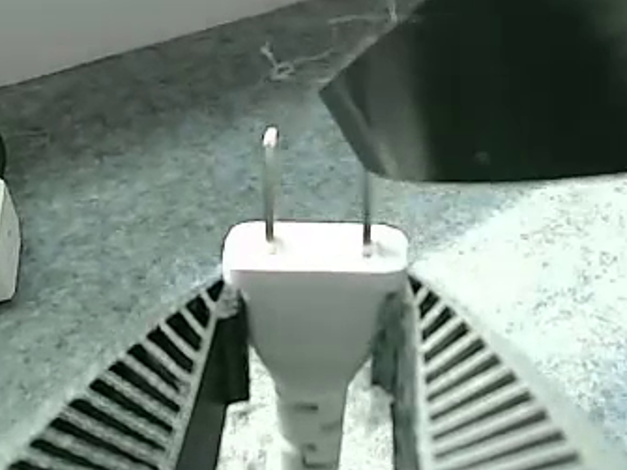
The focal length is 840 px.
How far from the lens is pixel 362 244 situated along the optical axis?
0.117 m

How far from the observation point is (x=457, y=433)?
93mm

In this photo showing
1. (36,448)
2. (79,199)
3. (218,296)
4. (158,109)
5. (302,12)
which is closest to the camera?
(36,448)

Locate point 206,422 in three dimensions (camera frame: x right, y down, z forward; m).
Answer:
(-0.013, 0.023, 0.108)

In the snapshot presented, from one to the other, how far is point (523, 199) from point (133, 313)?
194 mm

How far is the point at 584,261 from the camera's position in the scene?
37.6cm

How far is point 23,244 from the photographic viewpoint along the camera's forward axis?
363 mm

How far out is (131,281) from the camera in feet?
1.136

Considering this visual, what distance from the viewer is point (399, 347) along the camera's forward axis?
0.112 m

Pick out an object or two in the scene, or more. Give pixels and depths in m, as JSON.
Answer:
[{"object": "white two-prong plug", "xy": [315, 341], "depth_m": 0.120}]

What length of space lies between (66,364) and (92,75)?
233 millimetres

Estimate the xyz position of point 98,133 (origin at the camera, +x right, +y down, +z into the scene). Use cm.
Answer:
(-11.3, -5.3, 43.9)

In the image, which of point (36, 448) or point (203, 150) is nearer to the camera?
point (36, 448)

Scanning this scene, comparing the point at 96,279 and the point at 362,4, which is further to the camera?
the point at 362,4

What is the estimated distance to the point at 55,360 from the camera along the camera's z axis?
309mm

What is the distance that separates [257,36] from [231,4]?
28mm

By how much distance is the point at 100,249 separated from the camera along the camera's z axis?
1.189ft

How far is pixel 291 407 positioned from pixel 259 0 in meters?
0.474
